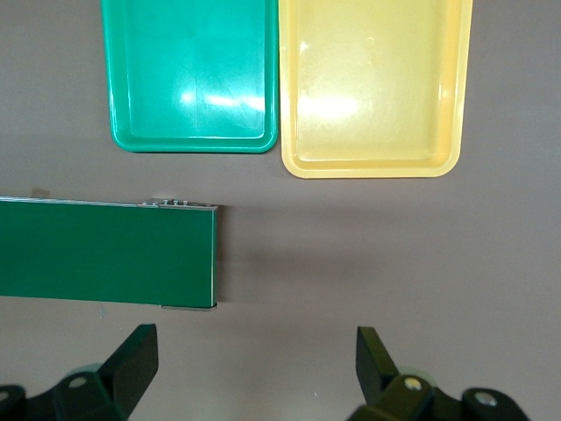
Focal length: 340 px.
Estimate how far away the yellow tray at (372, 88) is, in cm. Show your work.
Physical size ≈ 26.5 cm
Opposite edges: (280, 89), (465, 89)
Size in the image = 465 − 280 = 185 px
Distance from the camera = focal length × physical size ÷ size in the image = 340 × 26.5 ÷ 185 = 48.7 cm
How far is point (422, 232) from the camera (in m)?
0.549
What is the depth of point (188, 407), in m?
0.625
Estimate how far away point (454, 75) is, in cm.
48.6
